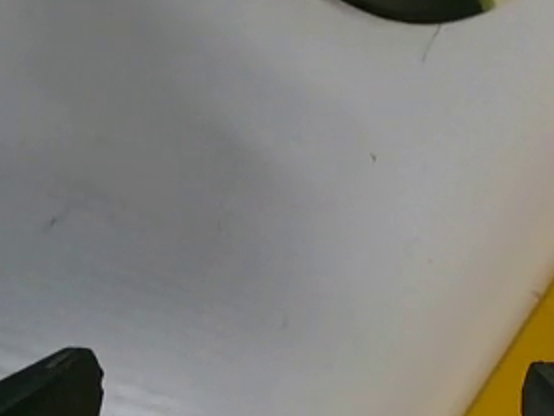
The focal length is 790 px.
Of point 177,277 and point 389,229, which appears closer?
point 177,277

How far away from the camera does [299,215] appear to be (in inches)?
10.17

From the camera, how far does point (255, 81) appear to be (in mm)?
234

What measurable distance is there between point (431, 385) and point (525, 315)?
54 mm

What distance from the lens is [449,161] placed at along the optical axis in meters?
0.281

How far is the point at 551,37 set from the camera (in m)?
0.283

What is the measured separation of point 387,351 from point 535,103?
0.359ft

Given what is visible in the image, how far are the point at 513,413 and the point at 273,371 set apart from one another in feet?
0.370

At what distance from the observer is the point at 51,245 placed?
22.2cm

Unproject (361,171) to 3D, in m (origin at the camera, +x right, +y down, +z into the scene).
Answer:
(0.028, -0.012, 0.264)

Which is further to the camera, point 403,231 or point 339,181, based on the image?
point 403,231

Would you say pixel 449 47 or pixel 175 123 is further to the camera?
pixel 449 47

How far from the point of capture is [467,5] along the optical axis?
0.240m

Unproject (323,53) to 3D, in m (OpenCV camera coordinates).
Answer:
(0.014, -0.046, 0.241)

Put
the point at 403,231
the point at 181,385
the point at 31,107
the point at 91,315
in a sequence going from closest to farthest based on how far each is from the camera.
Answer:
the point at 31,107
the point at 91,315
the point at 181,385
the point at 403,231

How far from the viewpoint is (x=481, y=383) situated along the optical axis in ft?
1.108

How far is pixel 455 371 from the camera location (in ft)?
1.069

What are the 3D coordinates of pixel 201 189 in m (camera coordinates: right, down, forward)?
(-0.022, -0.005, 0.238)

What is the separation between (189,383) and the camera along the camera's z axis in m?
0.261

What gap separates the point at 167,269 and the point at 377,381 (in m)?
0.108

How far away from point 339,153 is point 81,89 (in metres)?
0.085

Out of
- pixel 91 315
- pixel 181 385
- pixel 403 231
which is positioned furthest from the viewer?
pixel 403 231

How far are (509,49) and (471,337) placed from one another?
0.119m
